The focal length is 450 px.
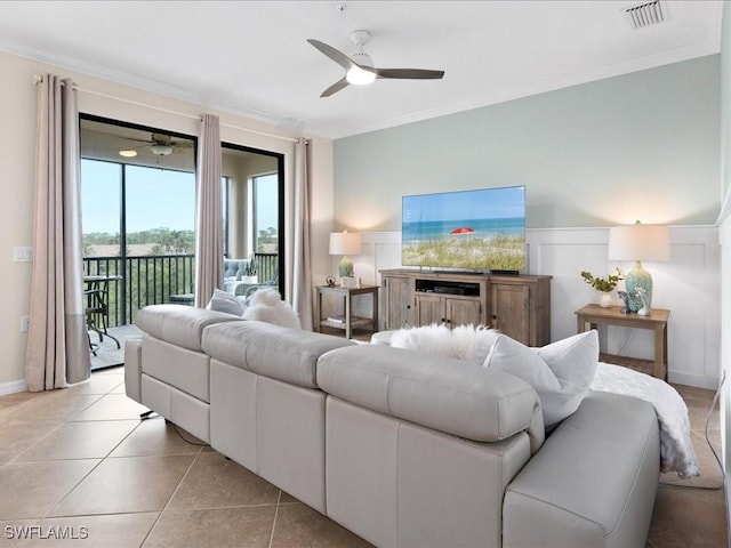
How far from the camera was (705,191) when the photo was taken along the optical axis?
345cm

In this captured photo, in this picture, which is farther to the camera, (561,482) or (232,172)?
(232,172)

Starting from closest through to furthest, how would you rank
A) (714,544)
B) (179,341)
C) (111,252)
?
(714,544) < (179,341) < (111,252)

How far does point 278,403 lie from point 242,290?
14.0ft

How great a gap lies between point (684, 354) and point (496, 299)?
1509 mm

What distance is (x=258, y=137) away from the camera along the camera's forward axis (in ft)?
17.2

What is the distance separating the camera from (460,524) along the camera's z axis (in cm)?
118

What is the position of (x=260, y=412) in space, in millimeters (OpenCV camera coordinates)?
(-422, 560, 1810)

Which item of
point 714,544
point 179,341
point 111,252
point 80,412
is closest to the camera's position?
point 714,544

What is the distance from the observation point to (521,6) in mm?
2867

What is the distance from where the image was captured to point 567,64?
3.79 meters

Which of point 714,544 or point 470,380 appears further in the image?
point 714,544

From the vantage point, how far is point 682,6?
2877mm

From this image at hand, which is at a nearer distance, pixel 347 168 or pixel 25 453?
pixel 25 453

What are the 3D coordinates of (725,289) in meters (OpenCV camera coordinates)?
(1.83, 0.08, 2.27)

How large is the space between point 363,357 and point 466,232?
333cm

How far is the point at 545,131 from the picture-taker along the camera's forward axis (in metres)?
4.25

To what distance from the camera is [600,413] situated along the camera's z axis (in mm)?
1495

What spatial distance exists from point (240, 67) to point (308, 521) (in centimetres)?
355

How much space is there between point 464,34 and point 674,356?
299 centimetres

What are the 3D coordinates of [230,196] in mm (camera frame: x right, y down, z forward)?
(-1926, -1097, 6383)

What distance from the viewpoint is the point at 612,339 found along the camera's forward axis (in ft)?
12.7

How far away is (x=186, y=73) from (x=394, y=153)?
96.2 inches
